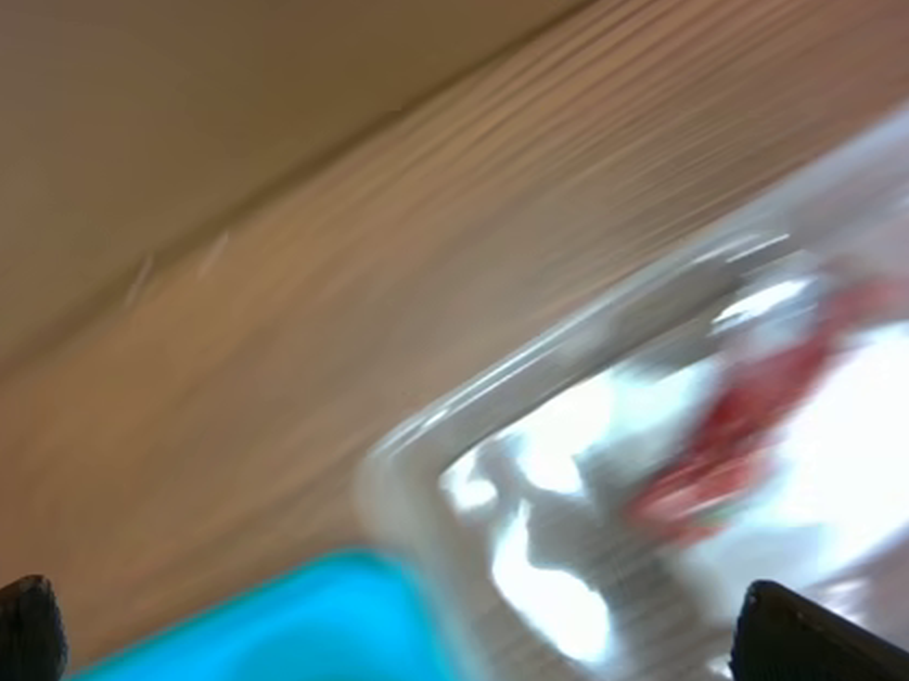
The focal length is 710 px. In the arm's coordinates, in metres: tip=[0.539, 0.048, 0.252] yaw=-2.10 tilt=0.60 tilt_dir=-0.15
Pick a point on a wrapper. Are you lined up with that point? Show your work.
Wrapper: pixel (749, 406)
Spot straight below the gripper: (527, 495)
Gap right in the image ≈ 0.097 m
Gap up in the image ≈ 0.040 m
Image right, in the arm's axes = (cos(yaw), sin(yaw)) = (cos(-2.10), sin(-2.10)) = (-0.505, -0.863)
Image up, in the arm's axes = (-sin(yaw), cos(yaw)) = (0.863, -0.505)
Move = gap right × image right + gap up × image up = 0.097 × (-0.505, -0.863) + 0.040 × (0.863, -0.505) = (-0.014, -0.104) m
New position = tip + move = (0.539, 0.048) + (-0.014, -0.104) = (0.525, -0.056) m
Length of the move = √((-0.014)² + (-0.104)²) = 0.105 m
Lined up (within 0.02 m)? 0.105 ≥ 0.02, so no
